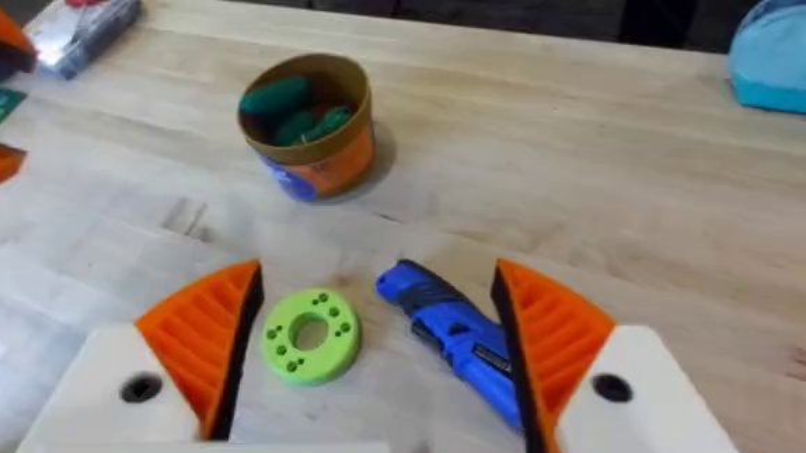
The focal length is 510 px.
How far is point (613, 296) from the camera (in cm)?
45.6
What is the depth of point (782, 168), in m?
0.48
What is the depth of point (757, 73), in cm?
50.2
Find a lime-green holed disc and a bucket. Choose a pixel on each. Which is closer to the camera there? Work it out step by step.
Lime-green holed disc: pixel (306, 366), depth ≈ 45.0 cm
Bucket: pixel (318, 168), depth ≈ 50.7 cm
Depths: 45.0 < 50.7
Closer: lime-green holed disc
